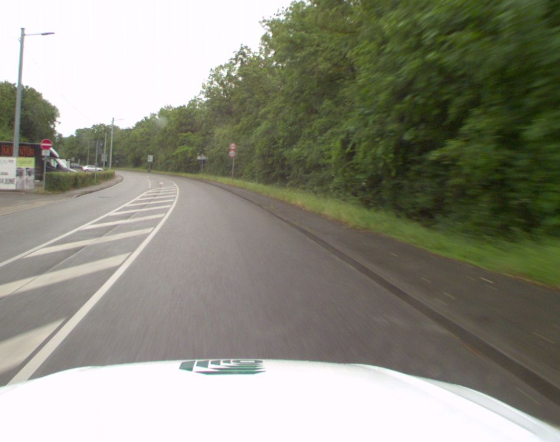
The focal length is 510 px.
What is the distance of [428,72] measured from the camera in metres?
10.3

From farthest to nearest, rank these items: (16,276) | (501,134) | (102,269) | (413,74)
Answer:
(413,74), (501,134), (102,269), (16,276)

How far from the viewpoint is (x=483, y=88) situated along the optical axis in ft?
28.5

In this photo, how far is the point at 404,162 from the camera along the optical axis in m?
14.4

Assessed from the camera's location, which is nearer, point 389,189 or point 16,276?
point 16,276

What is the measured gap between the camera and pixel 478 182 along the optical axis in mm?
11133

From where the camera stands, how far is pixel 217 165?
6556 centimetres

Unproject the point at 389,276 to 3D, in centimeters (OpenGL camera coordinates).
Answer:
(136, -67, -696)

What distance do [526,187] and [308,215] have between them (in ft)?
24.6

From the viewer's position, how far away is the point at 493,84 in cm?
985

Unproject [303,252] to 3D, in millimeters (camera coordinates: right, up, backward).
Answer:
(344, -535, -9405)

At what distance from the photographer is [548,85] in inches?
297

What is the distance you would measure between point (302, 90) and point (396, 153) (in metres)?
13.5

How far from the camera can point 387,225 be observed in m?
11.9

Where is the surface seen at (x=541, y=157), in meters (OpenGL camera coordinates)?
(3.53, 0.91, -7.53)

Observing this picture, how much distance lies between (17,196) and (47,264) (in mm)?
18639

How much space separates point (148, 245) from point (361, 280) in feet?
15.7

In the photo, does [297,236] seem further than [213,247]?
Yes

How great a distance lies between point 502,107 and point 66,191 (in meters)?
25.2

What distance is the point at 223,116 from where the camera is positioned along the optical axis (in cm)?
6951

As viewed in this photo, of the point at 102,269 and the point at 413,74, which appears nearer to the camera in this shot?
the point at 102,269

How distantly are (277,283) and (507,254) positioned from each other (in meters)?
3.04

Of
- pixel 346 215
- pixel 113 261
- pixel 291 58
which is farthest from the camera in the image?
pixel 291 58
